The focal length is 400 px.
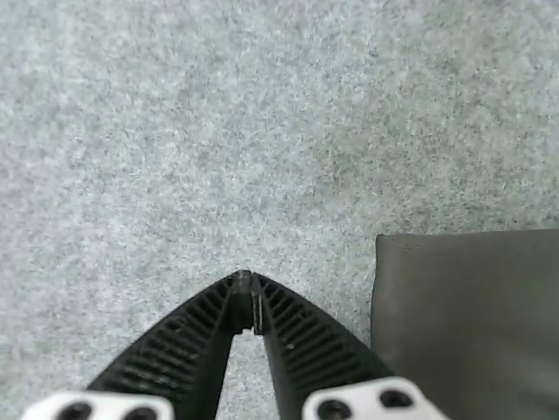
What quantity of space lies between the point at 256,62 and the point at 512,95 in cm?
11.6

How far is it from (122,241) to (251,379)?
9.0 cm

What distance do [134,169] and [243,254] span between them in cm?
6.3

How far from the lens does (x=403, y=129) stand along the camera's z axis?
0.181 metres

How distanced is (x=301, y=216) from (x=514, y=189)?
9.9 centimetres

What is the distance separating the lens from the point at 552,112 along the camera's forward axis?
0.593 ft

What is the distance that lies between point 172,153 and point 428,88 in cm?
11.8

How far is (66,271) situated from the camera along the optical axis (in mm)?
186

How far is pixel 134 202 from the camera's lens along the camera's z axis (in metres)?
0.183

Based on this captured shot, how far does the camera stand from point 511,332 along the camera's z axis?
7.51 inches

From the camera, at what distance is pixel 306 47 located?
0.176 meters

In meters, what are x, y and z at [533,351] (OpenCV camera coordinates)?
(0.125, 0.069, 0.190)

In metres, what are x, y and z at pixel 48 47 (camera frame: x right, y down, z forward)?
(-0.097, -0.070, 0.175)

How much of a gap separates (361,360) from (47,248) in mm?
159

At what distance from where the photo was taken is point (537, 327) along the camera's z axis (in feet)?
0.627

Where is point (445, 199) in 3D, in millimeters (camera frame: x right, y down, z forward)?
(81, -3, 185)

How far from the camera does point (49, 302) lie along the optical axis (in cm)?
18.9

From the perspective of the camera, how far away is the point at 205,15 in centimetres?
17.4
